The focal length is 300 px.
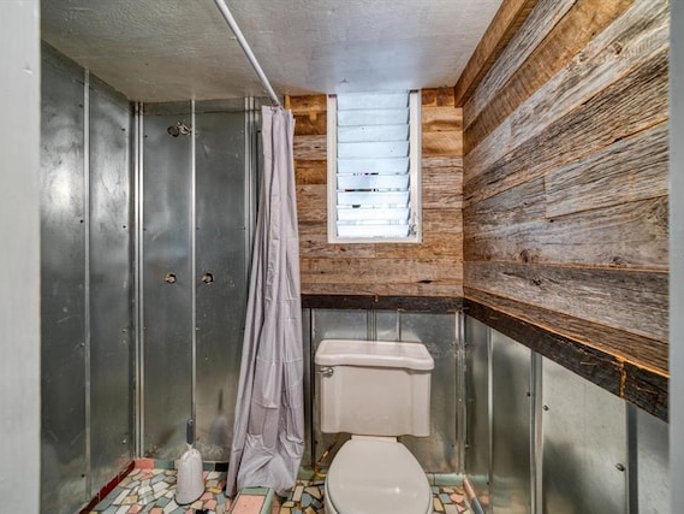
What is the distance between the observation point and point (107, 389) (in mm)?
1516

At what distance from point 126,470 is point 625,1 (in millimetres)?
2589

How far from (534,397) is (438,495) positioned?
872mm

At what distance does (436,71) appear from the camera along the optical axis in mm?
1405

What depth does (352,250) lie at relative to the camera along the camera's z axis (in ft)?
5.21

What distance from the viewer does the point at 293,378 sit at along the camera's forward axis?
4.63 feet

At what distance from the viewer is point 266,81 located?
1307mm

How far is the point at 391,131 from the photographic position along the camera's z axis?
162 cm

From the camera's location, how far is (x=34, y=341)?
0.30 meters

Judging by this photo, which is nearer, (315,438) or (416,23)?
(416,23)

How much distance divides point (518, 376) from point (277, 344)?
99 centimetres

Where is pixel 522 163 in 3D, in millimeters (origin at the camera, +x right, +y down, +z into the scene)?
(604, -314, 1015)

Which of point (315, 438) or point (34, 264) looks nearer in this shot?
point (34, 264)

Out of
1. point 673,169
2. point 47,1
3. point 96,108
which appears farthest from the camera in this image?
point 96,108

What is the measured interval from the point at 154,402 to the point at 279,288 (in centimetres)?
102

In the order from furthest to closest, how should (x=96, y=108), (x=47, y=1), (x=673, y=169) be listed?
(x=96, y=108)
(x=47, y=1)
(x=673, y=169)

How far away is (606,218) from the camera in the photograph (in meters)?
0.68

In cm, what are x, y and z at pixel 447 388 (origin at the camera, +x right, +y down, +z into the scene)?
(54, 67, 154)

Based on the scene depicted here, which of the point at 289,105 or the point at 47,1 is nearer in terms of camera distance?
the point at 47,1

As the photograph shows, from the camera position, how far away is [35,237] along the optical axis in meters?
0.31

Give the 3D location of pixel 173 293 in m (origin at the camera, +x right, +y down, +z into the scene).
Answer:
(-0.92, 0.20, 1.65)

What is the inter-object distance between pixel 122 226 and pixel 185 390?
0.95 metres

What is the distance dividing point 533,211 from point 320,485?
5.17ft
